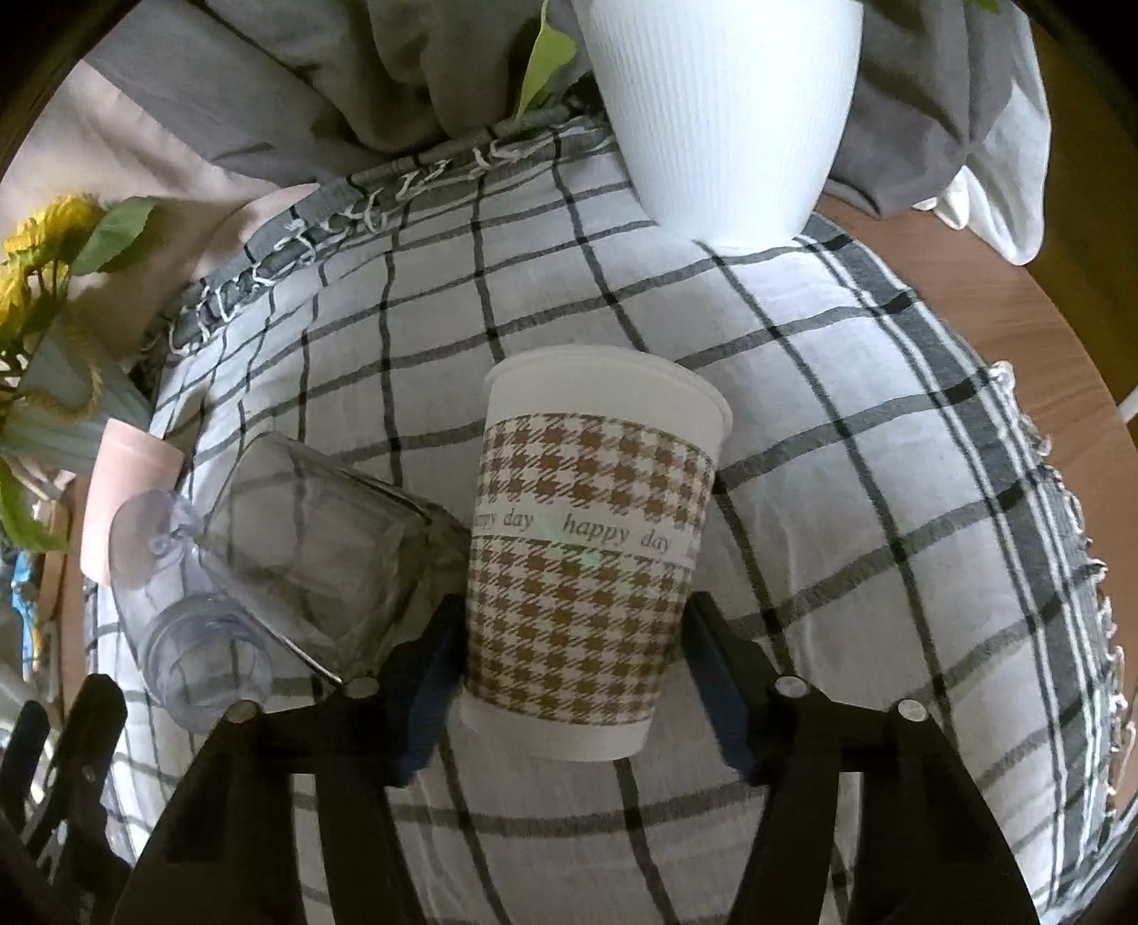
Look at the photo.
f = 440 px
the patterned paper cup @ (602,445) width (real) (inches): 2.1
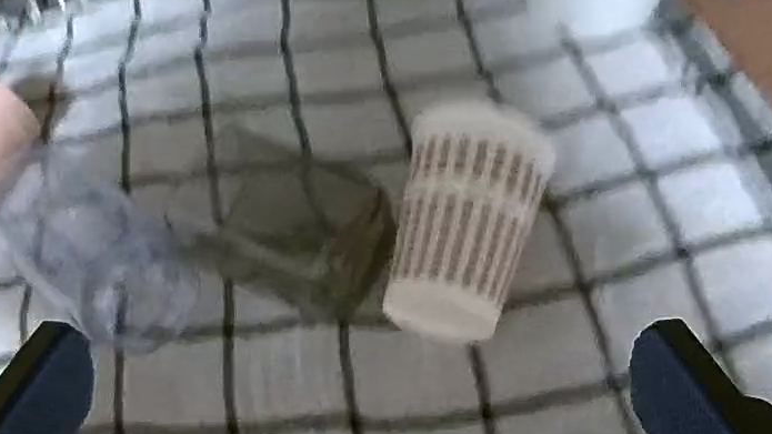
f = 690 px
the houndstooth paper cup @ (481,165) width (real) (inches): 2.3
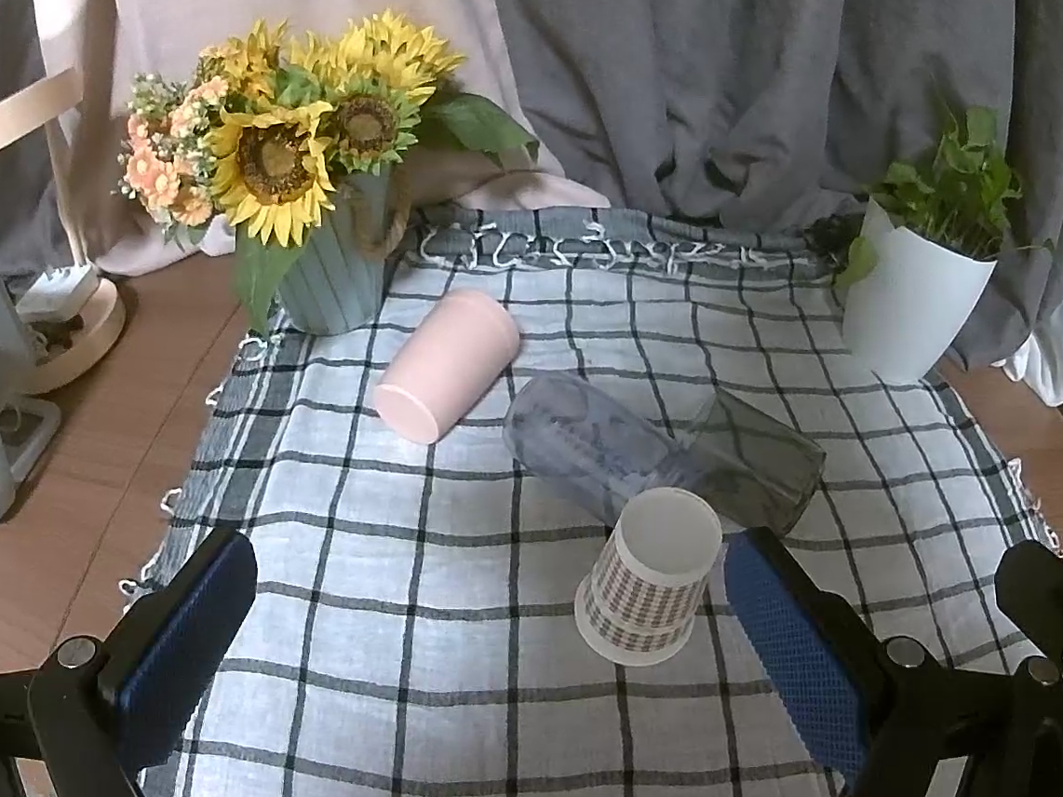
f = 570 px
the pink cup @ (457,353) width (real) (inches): 2.6
